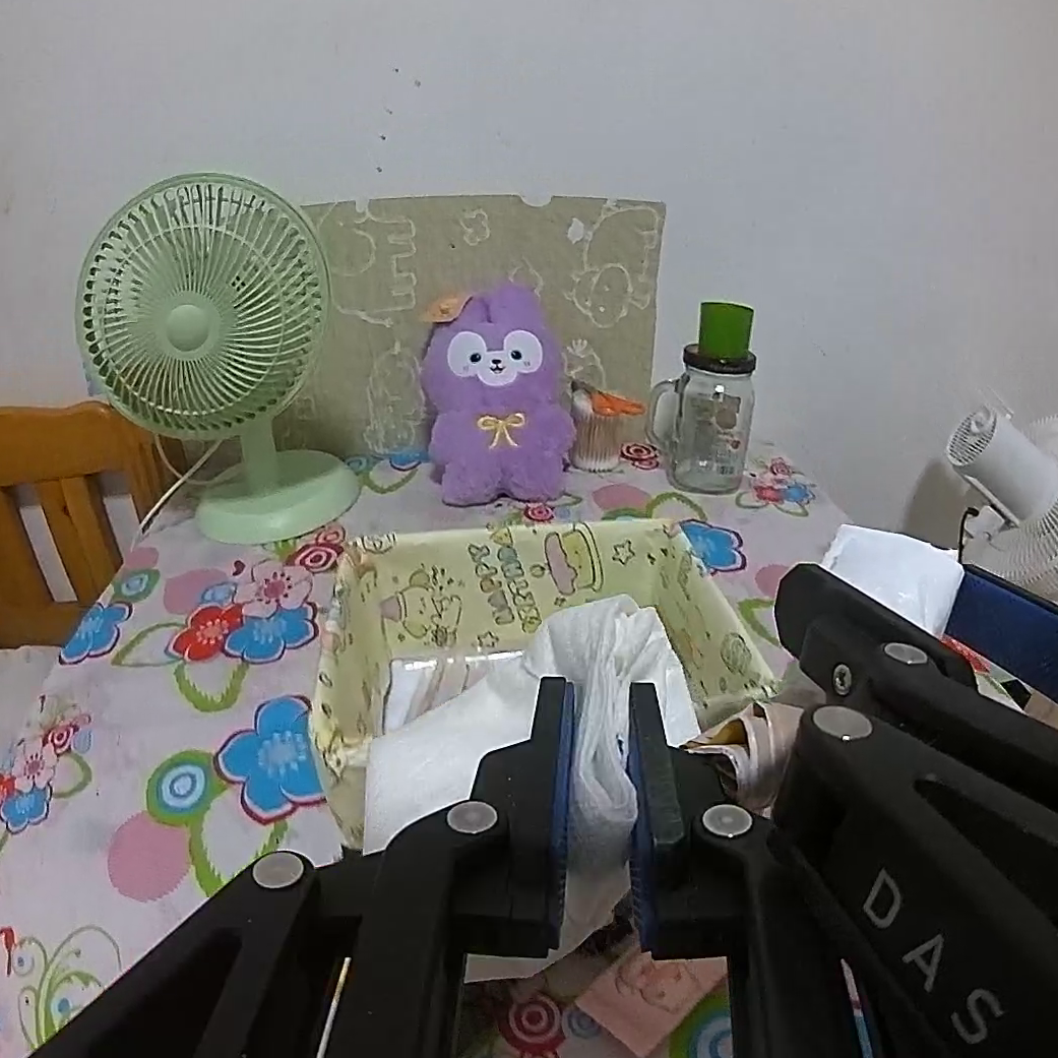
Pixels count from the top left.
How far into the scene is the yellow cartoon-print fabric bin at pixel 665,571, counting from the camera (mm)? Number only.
370
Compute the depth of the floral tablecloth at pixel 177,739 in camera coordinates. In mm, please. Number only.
310
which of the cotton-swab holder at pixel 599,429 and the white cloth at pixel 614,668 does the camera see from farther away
cotton-swab holder
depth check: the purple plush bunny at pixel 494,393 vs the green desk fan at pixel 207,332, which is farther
purple plush bunny
